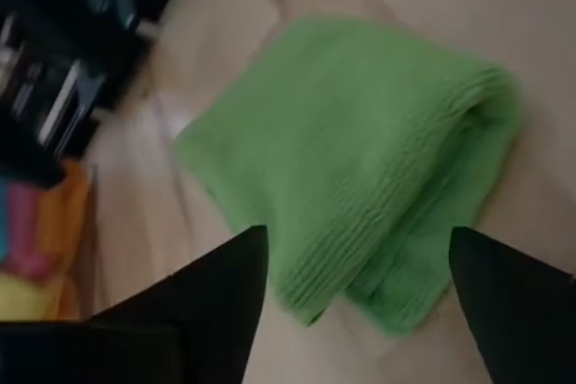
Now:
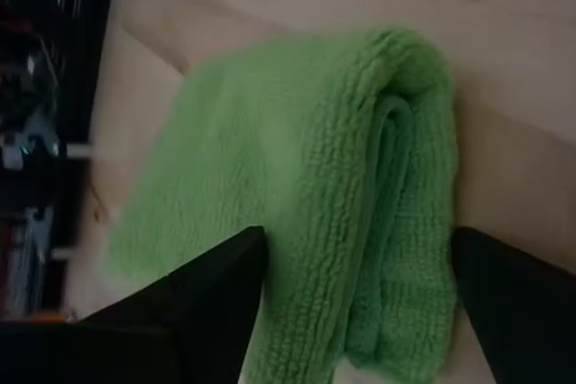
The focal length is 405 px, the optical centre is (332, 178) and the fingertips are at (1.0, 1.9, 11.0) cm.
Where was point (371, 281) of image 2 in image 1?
[392, 244]
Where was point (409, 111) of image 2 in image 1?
[478, 132]
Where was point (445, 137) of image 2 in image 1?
[494, 162]
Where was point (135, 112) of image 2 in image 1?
[216, 21]
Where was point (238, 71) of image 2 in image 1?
[351, 42]
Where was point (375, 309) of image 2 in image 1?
[386, 266]
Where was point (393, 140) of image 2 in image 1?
[455, 147]
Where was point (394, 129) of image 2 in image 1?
[460, 139]
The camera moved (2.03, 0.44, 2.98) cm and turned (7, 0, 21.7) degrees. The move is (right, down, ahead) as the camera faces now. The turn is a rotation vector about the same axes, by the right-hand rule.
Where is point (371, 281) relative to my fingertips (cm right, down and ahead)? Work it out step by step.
Match in image 1: (392, 244)
Lens distortion: small
Corrected for the turn = (392, 244) rotated by (-7, 0, -21.7) degrees = (423, 267)
Disparity in x = 423 - 371 = 52 px
Pixels from centre = 423 - 332 = 91 px
Depth = (focal length · move right - pixels from centre · move ahead) / disparity = (405 · 2.03 - 91 · 2.98) / 52 = (822.15 - 271.18) / 52 = 550.97 / 52 = 10.6 cm
Right of the camera = (x - centre x) · depth / focal length = (371 - 332) · 10.6 / 405 = 1.0 cm
Down from the camera = (y - centre y) · depth / focal length = (281 - 178) · 10.6 / 405 = 2.7 cm
From the fingertips = (right, down, depth) - fingertips = (1.0, 2.7, 10.6) - (1.0, 1.9, 11.0) = (0.0, 0.8, -0.4) cm
Is that point where the fingertips would close? yes
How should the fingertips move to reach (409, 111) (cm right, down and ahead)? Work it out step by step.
Match in image 1: (478, 132)
Lens distortion: small
Corrected for the turn = (478, 132) rotated by (-7, 0, -21.7) degrees = (458, 131)
Disparity in x = 458 - 409 = 49 px
Pixels from centre = 458 - 332 = 126 px
Depth = (focal length · move right - pixels from centre · move ahead) / disparity = (405 · 2.03 - 126 · 2.98) / 49 = (822.15 - 375.48) / 49 = 446.67 / 49 = 9.1 cm
Right of the camera = (x - centre x) · depth / focal length = (409 - 332) · 9.1 / 405 = 1.7 cm
Down from the camera = (y - centre y) · depth / focal length = (111 - 178) · 9.1 / 405 = -1.5 cm
From the fingertips = (right, down, depth) - fingertips = (1.7, -1.5, 9.1) - (1.0, 1.9, 11.0) = (0.7, -3.4, -1.9) cm
Is that point where the fingertips would close? no
